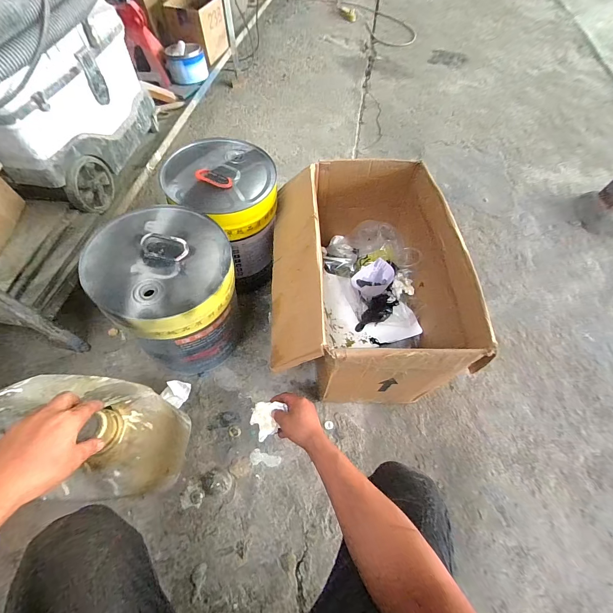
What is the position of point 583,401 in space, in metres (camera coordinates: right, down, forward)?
(0.788, 0.271, 0.851)

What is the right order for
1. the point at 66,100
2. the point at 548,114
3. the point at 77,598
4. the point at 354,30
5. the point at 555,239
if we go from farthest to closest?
the point at 354,30 > the point at 548,114 > the point at 555,239 > the point at 66,100 > the point at 77,598

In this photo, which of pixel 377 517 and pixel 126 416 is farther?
pixel 126 416

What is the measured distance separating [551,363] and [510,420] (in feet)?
0.829

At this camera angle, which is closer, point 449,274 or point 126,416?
point 126,416

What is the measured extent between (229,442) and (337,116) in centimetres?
154.4

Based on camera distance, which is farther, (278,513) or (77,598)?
(278,513)

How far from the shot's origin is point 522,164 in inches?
52.13

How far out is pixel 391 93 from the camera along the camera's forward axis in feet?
5.374

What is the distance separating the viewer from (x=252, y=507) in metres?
0.676

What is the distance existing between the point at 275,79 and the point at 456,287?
1.607m

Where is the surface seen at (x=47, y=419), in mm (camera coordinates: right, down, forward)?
(-285, 124, 329)

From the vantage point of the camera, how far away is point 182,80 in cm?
122.5

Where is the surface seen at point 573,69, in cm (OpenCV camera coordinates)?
(168.3, -149.8, 189.0)

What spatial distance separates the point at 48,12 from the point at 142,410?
31.15 inches

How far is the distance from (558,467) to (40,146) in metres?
1.469

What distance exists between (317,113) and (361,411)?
1440 mm

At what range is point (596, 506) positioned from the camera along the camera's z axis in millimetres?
721

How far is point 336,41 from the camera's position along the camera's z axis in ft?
6.397

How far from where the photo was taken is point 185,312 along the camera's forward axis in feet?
1.725

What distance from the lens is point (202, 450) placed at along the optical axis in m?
0.724

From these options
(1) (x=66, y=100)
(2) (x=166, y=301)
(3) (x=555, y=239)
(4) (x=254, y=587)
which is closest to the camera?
(2) (x=166, y=301)

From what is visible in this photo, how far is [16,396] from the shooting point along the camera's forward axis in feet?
1.526
